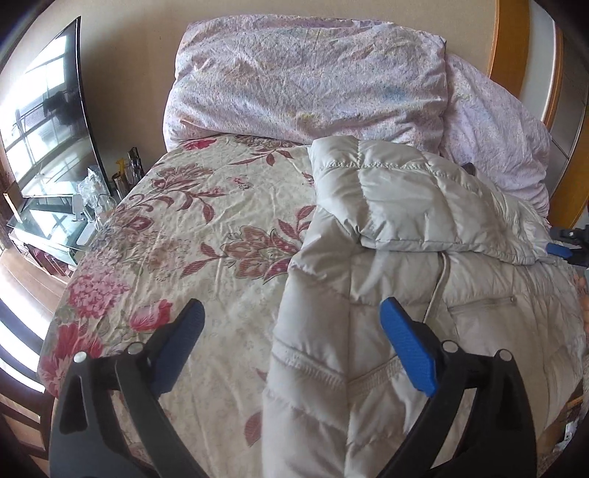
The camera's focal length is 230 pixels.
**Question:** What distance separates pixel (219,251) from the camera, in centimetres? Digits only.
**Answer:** 22.9

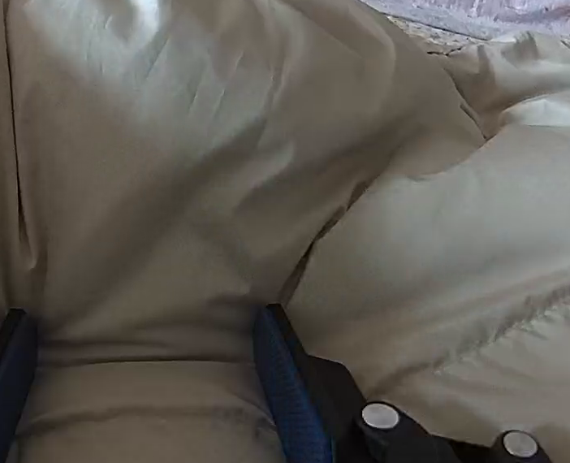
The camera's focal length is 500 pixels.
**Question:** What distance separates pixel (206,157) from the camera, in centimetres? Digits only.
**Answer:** 10.7

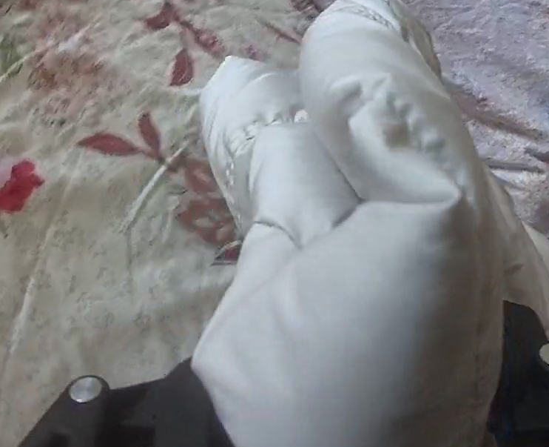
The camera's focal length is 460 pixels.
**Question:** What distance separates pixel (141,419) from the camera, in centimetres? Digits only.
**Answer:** 8.5

